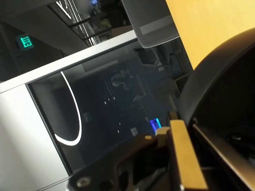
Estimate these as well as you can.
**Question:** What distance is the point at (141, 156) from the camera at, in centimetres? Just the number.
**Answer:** 11.1

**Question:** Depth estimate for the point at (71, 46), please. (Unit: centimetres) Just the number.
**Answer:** 447.5

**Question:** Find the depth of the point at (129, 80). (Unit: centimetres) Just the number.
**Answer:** 394.3

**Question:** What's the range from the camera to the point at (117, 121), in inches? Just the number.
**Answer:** 158.1

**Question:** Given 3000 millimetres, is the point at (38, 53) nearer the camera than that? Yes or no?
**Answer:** no

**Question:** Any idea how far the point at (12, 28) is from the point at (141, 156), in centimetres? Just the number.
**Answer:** 493.3

